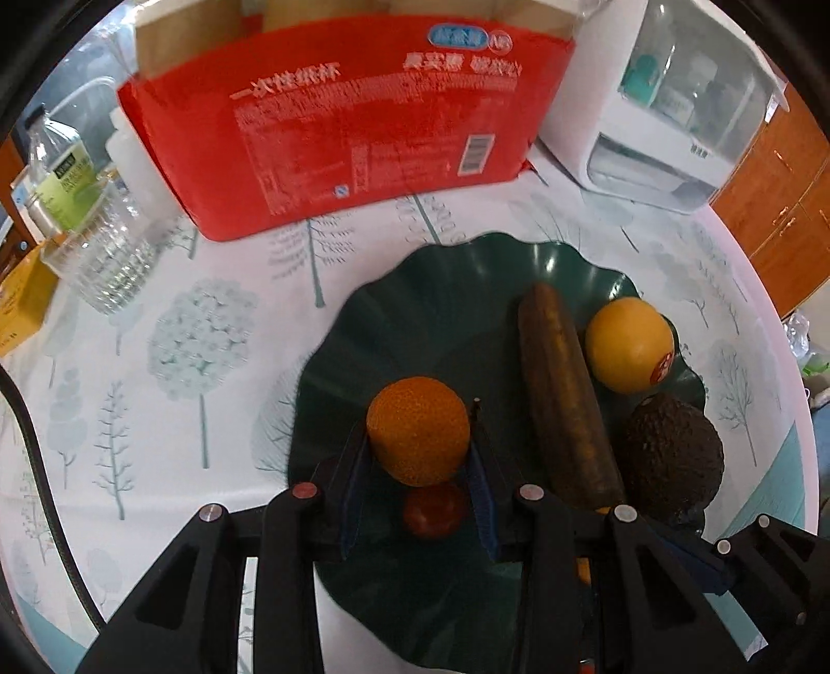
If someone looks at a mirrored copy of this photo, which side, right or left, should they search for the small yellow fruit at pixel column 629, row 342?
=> left
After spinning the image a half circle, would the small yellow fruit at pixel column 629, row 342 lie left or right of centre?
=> left
